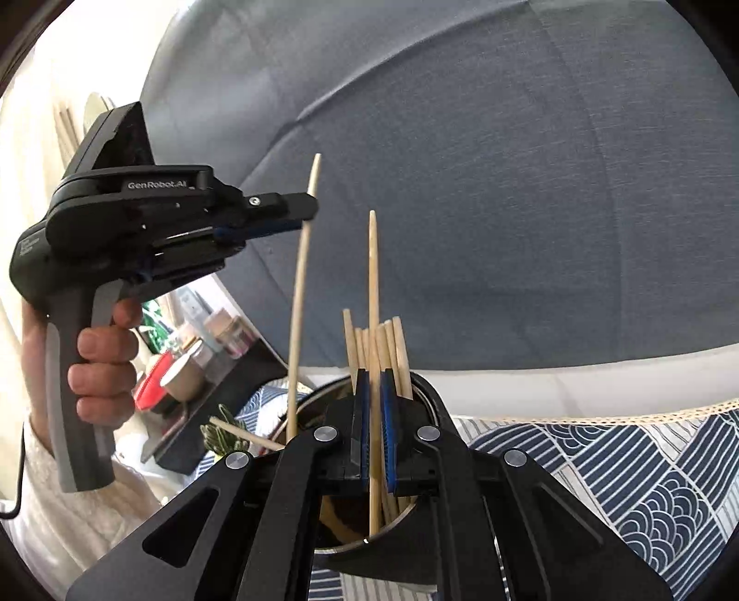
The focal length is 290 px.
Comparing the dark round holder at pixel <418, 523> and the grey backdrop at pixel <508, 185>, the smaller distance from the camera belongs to the dark round holder.
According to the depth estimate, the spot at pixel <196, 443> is 17 inches from the camera.
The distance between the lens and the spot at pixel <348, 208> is 10 inches.
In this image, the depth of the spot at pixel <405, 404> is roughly 4 inches.
